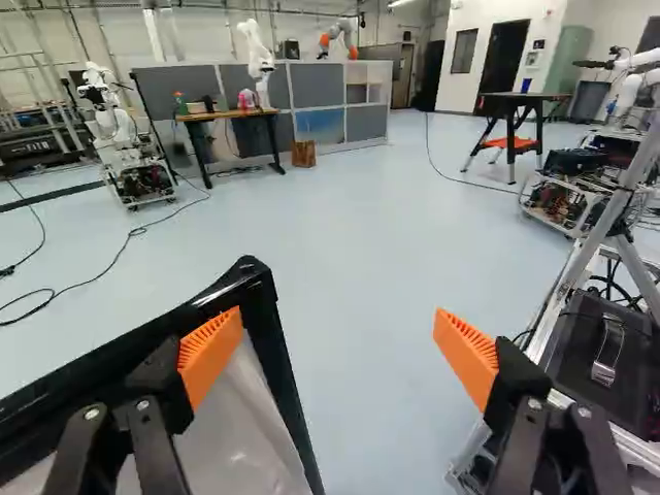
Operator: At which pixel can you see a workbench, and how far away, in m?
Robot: column 232, row 116, 2.61 m
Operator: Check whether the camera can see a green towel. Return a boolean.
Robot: False
